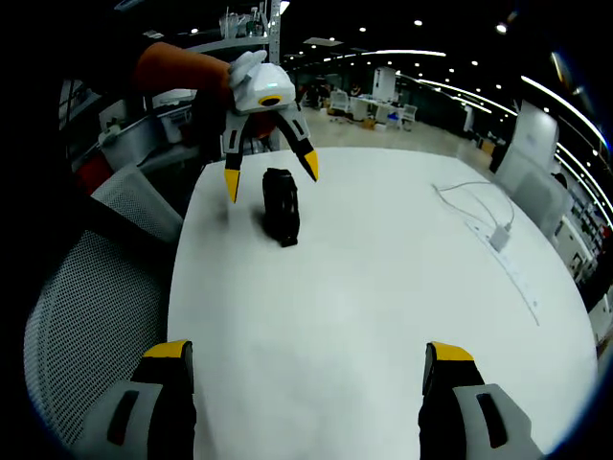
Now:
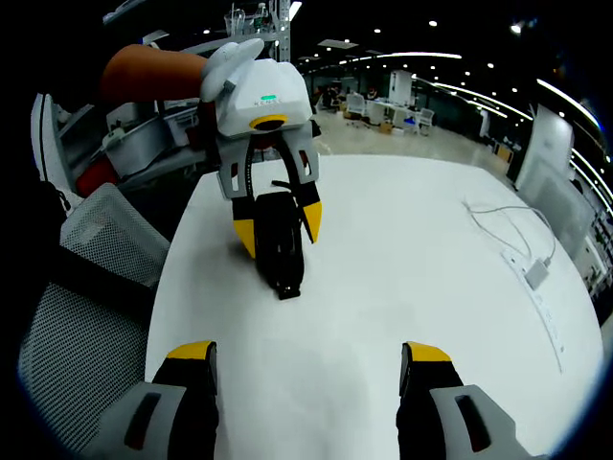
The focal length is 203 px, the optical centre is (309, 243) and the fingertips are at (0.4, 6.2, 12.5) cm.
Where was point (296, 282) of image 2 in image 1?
[294, 233]
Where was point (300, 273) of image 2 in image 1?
[297, 228]
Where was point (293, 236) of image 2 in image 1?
[292, 197]
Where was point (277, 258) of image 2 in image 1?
[281, 214]
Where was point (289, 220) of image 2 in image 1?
[291, 187]
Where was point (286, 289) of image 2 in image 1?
[287, 238]
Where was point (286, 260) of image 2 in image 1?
[288, 216]
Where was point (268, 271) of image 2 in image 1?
[271, 226]
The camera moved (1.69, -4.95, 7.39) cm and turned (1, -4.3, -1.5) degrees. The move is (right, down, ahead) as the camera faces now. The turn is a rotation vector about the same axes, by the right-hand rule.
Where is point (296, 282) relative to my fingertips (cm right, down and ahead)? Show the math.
Match in image 1: (294, 233)
Lens distortion: small
With the camera's turn undone = (294, 233) rotated by (-1, 4.3, 1.5) degrees = (309, 236)
Disparity in y = 236 - 282 = -46 px
Pixels from centre = 236 - 243 = -7 px
Depth = (focal length * move down - pixels from centre * move ahead) / disparity = (203 * (-4.95) - (-7) * 7.39) / (-46) = (-1004.85 - (-51.73)) / (-46) = -953.12 / (-46) = 20.7 cm
Right of the camera = (x - centre x) * depth / focal length = (296 - 309) * 20.7 / 203 = -1.3 cm
Down from the camera = (y - centre y) * depth / focal length = (282 - 243) * 20.7 / 203 = 4.0 cm
Offset = (right, down, depth) - fingertips = (-1.3, 4.0, 20.7) - (0.4, 6.2, 12.5) = (-1.7, -2.2, 8.2) cm
Between the fingers? no
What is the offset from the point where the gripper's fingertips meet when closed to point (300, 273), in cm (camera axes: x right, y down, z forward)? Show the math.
Match in image 1: (297, 228)
Lens distortion: small
With the camera's turn undone = (297, 228) rotated by (-1, 4.3, 1.5) degrees = (313, 231)
Disparity in y = 231 - 273 = -42 px
Pixels from centre = 231 - 243 = -12 px
Depth = (focal length * move down - pixels from centre * move ahead) / disparity = (203 * (-4.95) - (-12) * 7.39) / (-42) = (-1004.85 - (-88.68)) / (-42) = -916.17 / (-42) = 21.8 cm
Right of the camera = (x - centre x) * depth / focal length = (300 - 309) * 21.8 / 203 = -1.0 cm
Down from the camera = (y - centre y) * depth / focal length = (273 - 243) * 21.8 / 203 = 3.2 cm
Offset = (right, down, depth) - fingertips = (-1.0, 3.2, 21.8) - (0.4, 6.2, 12.5) = (-1.4, -3.0, 9.3) cm
Between the fingers? no
